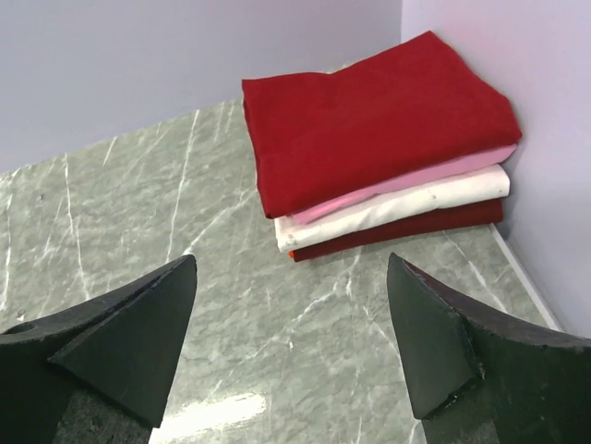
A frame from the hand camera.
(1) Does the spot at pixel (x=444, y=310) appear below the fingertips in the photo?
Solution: Yes.
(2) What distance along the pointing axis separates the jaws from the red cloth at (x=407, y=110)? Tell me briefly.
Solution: 0.261 m or so.
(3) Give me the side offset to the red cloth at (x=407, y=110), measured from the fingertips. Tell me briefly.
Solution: From here, 0.116 m to the right.
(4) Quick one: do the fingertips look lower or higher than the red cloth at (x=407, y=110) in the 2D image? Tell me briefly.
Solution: The fingertips are lower in the 2D image.
